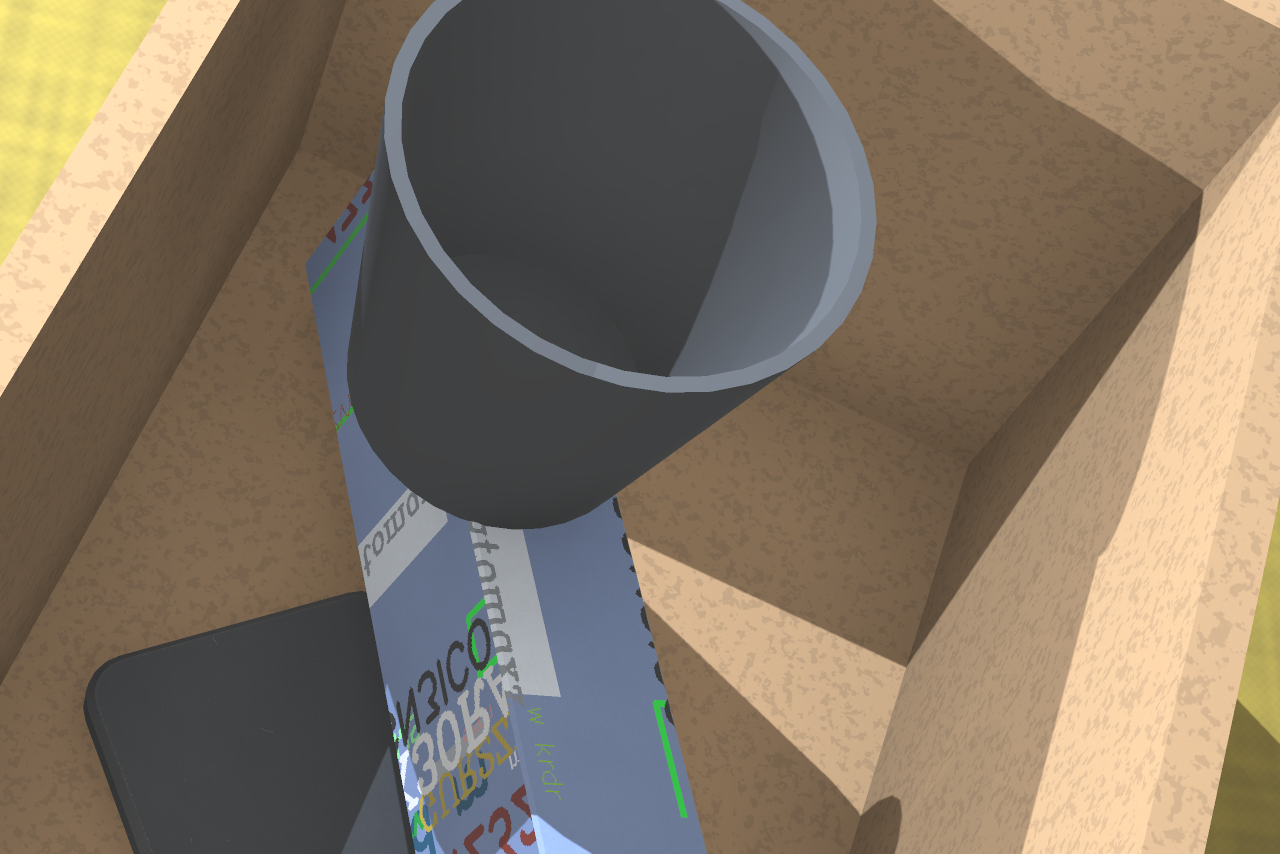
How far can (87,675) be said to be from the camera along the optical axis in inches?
20.21

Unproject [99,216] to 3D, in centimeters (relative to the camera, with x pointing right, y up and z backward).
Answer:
(-8.1, 3.2, -37.1)

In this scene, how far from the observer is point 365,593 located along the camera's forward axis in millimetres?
534

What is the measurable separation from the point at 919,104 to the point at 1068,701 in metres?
0.141

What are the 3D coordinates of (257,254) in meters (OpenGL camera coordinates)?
(-0.089, 0.040, -0.577)

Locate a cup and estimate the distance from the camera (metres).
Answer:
(595, 242), 0.510 metres

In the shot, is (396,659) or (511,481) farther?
(396,659)

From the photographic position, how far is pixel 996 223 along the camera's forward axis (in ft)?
1.768

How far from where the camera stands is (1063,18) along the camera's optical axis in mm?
487

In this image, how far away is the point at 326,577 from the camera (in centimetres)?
54.1

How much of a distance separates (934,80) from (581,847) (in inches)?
6.85

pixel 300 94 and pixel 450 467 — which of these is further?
pixel 300 94

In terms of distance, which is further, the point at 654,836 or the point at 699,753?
the point at 699,753

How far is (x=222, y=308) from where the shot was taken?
56.7 cm

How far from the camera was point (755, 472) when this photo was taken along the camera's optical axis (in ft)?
1.933

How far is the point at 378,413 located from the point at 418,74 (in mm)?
71

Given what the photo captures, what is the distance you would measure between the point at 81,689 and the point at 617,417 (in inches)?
5.90

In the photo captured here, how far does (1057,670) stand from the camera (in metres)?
0.457
